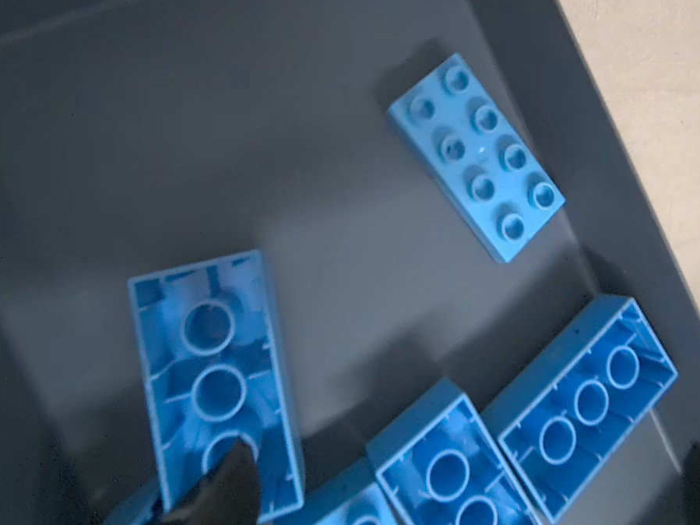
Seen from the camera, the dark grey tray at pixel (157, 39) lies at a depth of 17.1 centimetres.
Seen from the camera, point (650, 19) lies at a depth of 19.0 centimetres.
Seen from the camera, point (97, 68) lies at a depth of 17.0 centimetres.
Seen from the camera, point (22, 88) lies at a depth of 16.8 centimetres.
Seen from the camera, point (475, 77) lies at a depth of 18.2 centimetres.
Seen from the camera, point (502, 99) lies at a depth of 18.4 centimetres.
